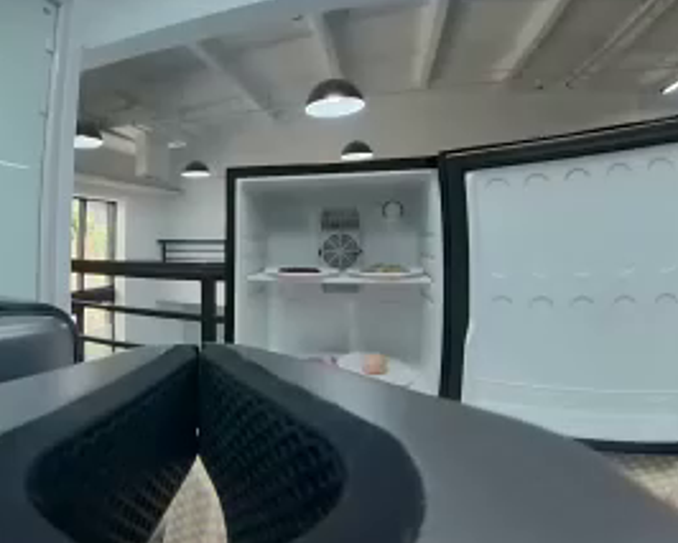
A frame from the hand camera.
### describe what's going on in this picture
an open fridge with a white interior and dark edges stands in a bright indoor space, with plates of what looks like food on its shelves. dark dome lamps hang from a pale beamed ceiling and there's a dark railing to the left. part of a dark gripper with textured pads fills the bottom of the view.

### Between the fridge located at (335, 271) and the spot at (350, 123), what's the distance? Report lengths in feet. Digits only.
15.5

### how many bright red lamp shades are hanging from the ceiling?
none, the shades are dark, not red

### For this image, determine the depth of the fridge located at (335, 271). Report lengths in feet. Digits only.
2.6

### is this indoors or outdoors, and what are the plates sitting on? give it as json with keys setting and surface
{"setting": "indoors", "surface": "fridge shelves"}

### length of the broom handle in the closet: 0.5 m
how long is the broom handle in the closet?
the broom handle is 0.5 m long.

